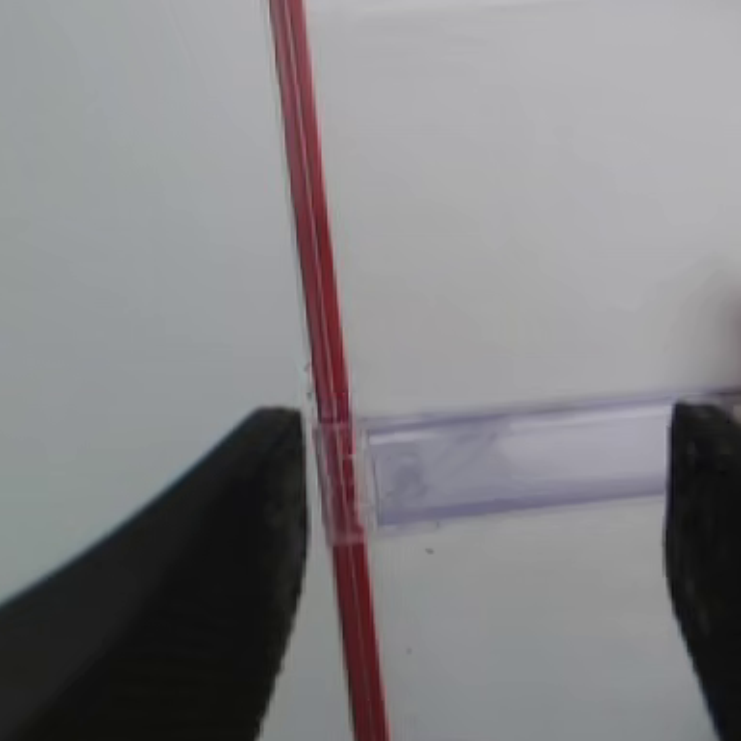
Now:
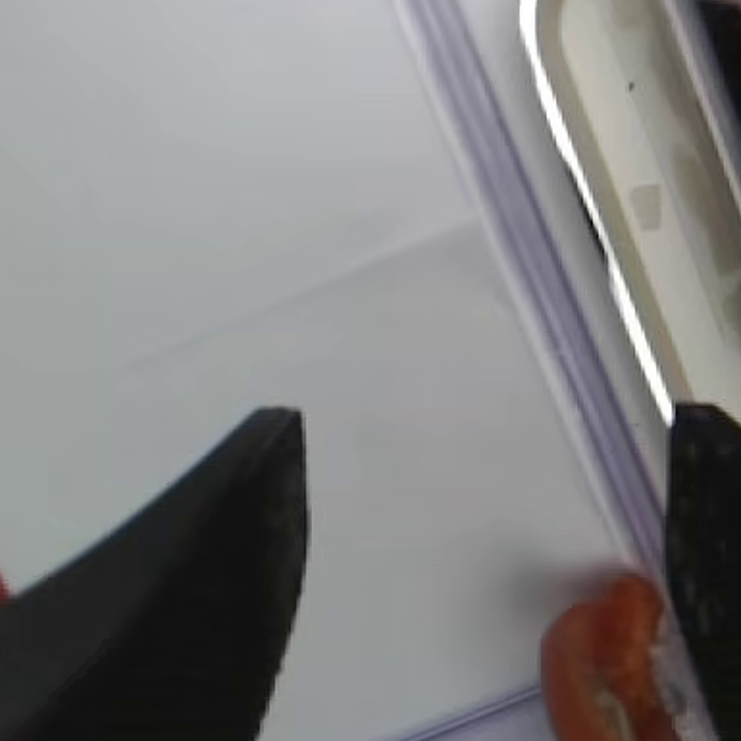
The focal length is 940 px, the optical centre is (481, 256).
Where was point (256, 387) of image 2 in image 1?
[581, 65]
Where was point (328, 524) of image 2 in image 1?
[596, 199]
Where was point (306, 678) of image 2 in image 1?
[532, 326]
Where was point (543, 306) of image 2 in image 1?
out of view
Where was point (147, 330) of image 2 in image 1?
out of view
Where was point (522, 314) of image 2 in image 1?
out of view
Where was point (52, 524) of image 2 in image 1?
[378, 128]
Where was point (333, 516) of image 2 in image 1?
[602, 194]
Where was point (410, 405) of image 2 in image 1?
[696, 119]
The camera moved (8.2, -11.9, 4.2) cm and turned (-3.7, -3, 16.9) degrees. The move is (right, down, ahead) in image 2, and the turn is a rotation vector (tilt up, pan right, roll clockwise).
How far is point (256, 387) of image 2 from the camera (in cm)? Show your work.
Match in image 1: (581, 65)
Lens distortion: small
Without the rotation = (581, 65) rotated by (3.7, 3, -16.9) degrees = (562, -28)
Parallax in y = -28 − 387 = -415 px
Pixels from centre = -28 − 256 = -284 px
Depth = (focal length × move down − pixels from centre × move ahead) / parallax = (940 × (-11.9) − (-284) × 4.2) / (-415) = (-11186 − (-1192.8)) / (-415) = -9993.2 / (-415) = 24.1 cm
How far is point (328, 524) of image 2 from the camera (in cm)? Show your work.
Match in image 1: (596, 199)
Lens distortion: small
Without the rotation = (596, 199) rotated by (3.7, 3, -16.9) degrees = (616, 99)
Parallax in y = 99 − 524 = -425 px
Pixels from centre = 99 − 256 = -157 px
Depth = (focal length × move down − pixels from centre × move ahead) / parallax = (940 × (-11.9) − (-157) × 4.2) / (-425) = (-11186 − (-659.4)) / (-425) = -10526.6 / (-425) = 24.8 cm
